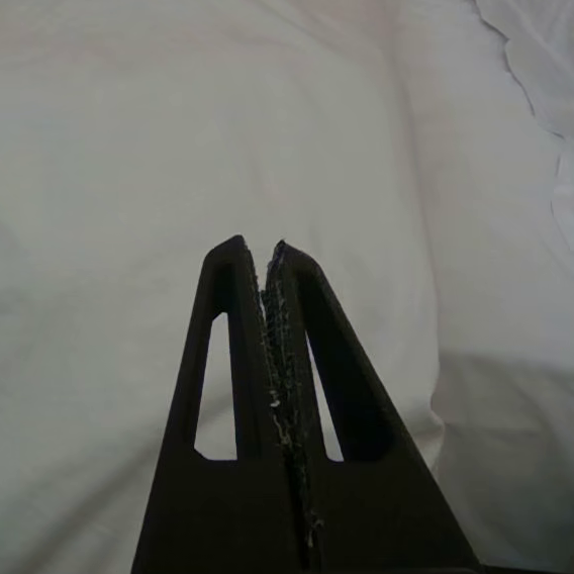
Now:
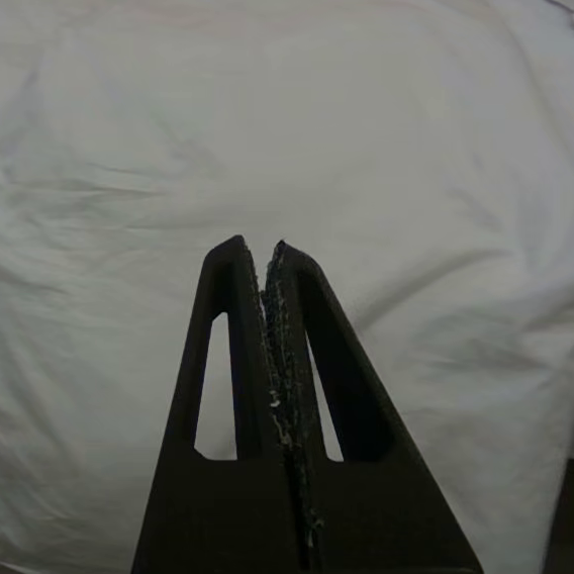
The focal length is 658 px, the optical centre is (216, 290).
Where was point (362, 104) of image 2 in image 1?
[192, 170]
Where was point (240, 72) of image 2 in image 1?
[57, 126]
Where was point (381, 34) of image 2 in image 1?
[235, 81]
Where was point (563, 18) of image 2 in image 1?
[496, 47]
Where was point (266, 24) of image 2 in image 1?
[105, 66]
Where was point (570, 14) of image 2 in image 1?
[504, 43]
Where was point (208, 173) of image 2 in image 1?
[2, 251]
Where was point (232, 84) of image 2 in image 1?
[46, 141]
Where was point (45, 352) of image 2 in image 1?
out of view
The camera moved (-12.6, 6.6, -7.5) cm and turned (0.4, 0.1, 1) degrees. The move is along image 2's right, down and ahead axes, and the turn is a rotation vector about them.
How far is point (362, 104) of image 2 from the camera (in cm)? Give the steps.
Match in image 1: (192, 170)
Lens distortion: small
Without the rotation = (192, 170) rotated by (-0.4, -0.1, -1) degrees = (189, 175)
Disparity in x = 189 - 362 = -173 px
Pixels from centre = 189 - 216 = -27 px
Depth = (focal length * move right - pixels from centre * move ahead) / disparity = (658 * (-12.6) - (-27) * (-7.5)) / (-173) = (-8290.8 - 202.5) / (-173) = -8493.3 / (-173) = 49.1 cm
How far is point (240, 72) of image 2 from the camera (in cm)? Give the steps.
Match in image 1: (57, 126)
Lens distortion: small
Without the rotation = (57, 126) rotated by (-0.4, -0.1, -1) degrees = (53, 134)
Disparity in x = 53 - 240 = -187 px
Pixels from centre = 53 - 216 = -163 px
Depth = (focal length * move right - pixels from centre * move ahead) / disparity = (658 * (-12.6) - (-163) * (-7.5)) / (-187) = (-8290.8 - 1222.5) / (-187) = -9513.3 / (-187) = 50.9 cm
